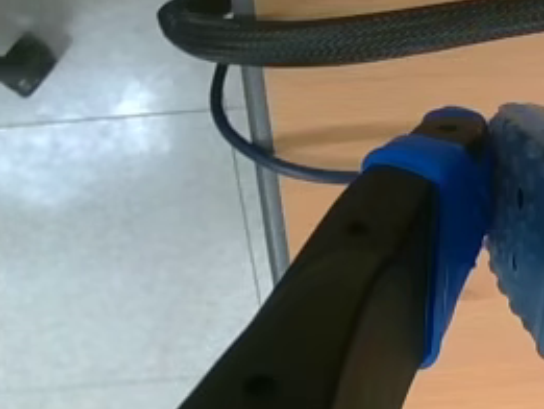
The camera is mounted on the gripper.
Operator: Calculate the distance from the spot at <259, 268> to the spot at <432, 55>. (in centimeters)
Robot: About 92.7 cm.
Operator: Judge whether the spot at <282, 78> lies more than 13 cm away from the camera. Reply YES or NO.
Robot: YES.
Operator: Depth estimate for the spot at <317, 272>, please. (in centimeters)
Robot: About 8.5 cm.
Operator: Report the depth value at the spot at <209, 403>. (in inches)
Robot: It's 2.7 in away.
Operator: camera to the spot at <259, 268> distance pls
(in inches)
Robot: The depth is 47.0 in.
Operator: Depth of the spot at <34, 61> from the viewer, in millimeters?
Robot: The camera is 1033 mm from the spot at <34, 61>.
